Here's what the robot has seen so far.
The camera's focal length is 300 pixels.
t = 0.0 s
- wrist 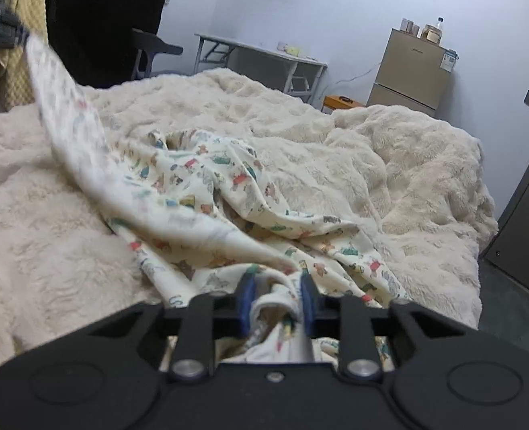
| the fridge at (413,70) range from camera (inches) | 49.8 |
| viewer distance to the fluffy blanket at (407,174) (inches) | 22.8 |
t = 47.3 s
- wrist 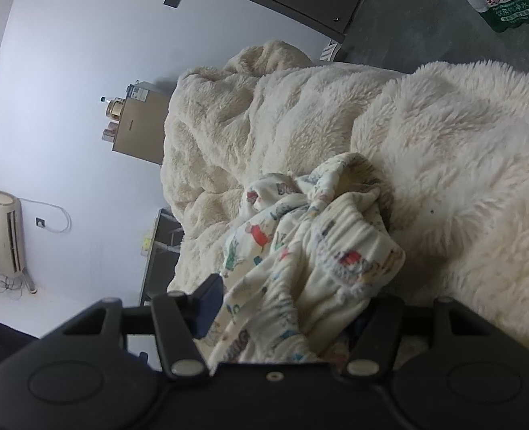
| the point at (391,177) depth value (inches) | 6.3 |
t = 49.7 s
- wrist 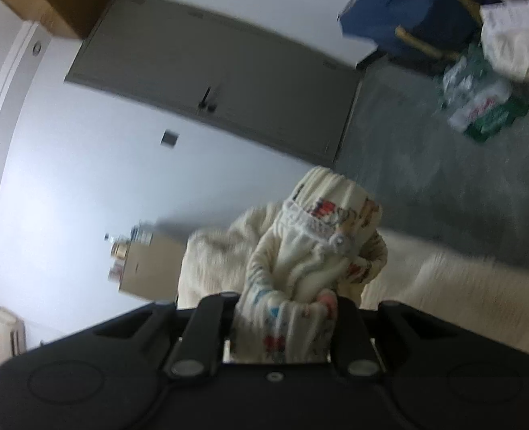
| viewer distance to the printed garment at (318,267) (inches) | 3.8 |
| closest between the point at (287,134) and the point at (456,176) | point at (456,176) |
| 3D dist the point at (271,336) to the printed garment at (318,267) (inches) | 1.1 |
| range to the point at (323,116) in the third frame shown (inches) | 75.5 |
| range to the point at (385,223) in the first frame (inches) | 20.3 |
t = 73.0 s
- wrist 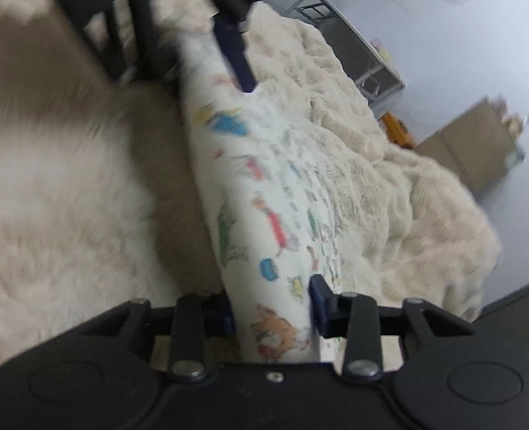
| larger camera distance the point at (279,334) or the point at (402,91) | point at (402,91) |
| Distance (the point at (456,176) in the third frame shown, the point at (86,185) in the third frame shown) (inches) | 82.3 |
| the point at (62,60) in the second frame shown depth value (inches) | 57.9 |
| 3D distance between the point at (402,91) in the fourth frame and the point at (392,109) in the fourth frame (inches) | 5.9 |
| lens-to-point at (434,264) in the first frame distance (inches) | 15.7 |
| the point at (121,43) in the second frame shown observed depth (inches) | 59.3 |
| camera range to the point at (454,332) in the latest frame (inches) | 2.6 |
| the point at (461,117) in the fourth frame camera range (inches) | 48.5 |
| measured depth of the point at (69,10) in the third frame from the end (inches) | 51.1 |
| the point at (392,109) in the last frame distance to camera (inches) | 72.5 |
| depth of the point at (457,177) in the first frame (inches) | 21.0 |
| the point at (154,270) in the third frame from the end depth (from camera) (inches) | 83.8 |
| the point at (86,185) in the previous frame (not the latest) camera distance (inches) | 70.0 |
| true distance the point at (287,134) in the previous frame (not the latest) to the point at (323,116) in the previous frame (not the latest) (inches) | 11.3 |
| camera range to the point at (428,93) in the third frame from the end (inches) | 6.8 |
